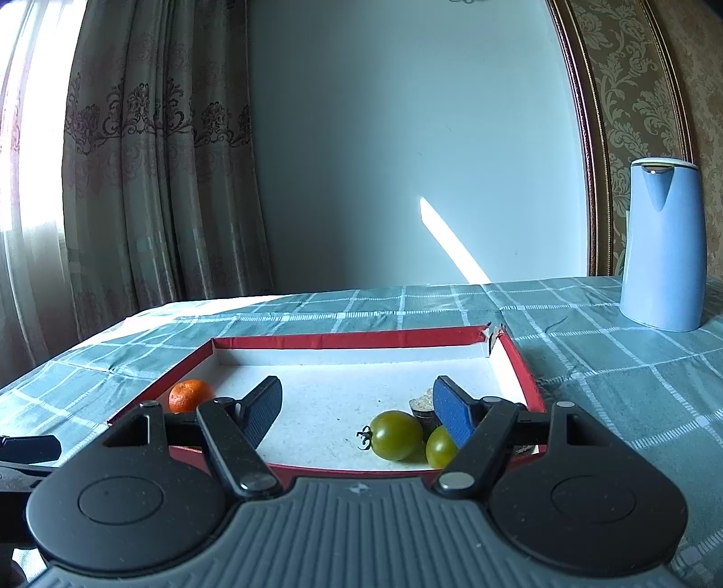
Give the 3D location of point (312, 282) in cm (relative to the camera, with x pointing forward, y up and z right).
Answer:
(134.8, 7.5, -17.9)

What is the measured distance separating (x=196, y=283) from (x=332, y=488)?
113.1 cm

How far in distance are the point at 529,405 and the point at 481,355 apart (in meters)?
0.118

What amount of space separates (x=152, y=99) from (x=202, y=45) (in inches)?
17.43

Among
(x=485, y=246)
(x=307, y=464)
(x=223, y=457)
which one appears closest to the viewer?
(x=223, y=457)

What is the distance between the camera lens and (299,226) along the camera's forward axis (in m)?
1.305

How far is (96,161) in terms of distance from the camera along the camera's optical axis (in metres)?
0.731

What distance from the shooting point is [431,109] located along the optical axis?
98.0cm

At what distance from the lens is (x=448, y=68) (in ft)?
2.989

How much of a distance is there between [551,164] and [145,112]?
125.4cm

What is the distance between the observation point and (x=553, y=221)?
0.901 meters

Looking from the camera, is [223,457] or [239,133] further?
[239,133]

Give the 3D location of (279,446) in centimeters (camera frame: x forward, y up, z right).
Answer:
(23.0, -10.7, -5.8)

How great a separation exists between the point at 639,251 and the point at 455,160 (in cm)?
76.2

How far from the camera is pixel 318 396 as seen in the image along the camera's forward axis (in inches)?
11.57

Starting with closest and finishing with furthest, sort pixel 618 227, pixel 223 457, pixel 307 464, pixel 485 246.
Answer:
pixel 223 457 → pixel 307 464 → pixel 618 227 → pixel 485 246

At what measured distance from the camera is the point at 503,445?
6.8 cm

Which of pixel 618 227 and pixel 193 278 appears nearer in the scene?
pixel 618 227

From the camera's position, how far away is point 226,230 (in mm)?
1217

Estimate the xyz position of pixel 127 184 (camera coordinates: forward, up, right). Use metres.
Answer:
(0.784, 0.341, -0.678)

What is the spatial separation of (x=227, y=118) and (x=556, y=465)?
145.1cm

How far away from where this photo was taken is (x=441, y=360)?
0.331 metres

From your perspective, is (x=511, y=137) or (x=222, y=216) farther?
(x=222, y=216)
